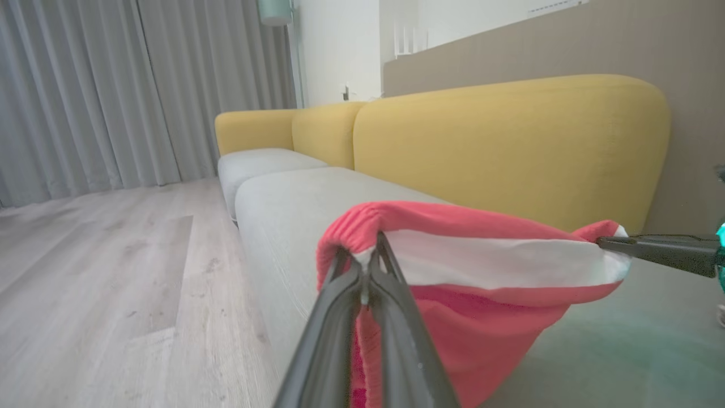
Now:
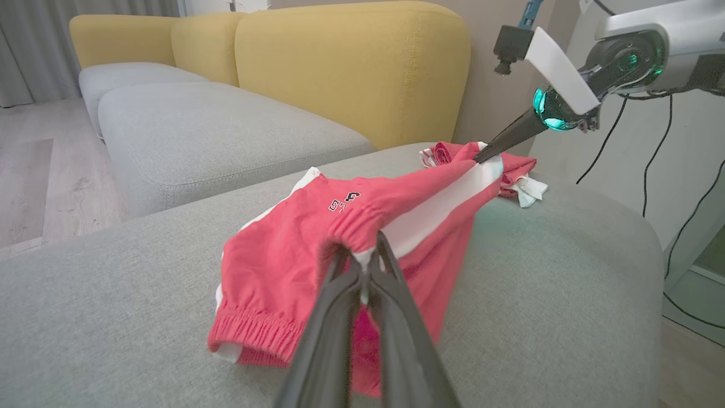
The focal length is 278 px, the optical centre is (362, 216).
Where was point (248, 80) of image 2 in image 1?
[364, 164]
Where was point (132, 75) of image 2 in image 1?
[262, 162]
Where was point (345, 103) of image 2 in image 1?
[496, 192]
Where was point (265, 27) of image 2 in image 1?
[389, 114]
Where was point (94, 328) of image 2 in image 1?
out of view
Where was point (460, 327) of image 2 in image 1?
out of view
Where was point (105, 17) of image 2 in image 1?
[242, 113]
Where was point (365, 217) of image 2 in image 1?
moved
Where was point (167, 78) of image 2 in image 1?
[292, 164]
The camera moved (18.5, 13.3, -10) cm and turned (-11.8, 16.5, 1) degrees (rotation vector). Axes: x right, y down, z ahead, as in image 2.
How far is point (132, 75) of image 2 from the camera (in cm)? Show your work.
Match in image 1: (262, 162)
Lens distortion: too large to triangulate
Depth ~ 137.3 cm
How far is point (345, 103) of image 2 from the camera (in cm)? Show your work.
Match in image 1: (496, 192)
Lens distortion: small
Corrected for the turn = (496, 192) rotated by (11.8, -16.5, -1) degrees = (409, 135)
Parallax in x = 409 - 345 = 64 px
Pixels from centre = 409 - 362 = 47 px
Depth = (focal length * move right - pixels from centre * move ahead) / parallax = (278 * 18.5 - 47 * (-10)) / 64 = (5143 - (-470)) / 64 = 5613 / 64 = 87.7 cm
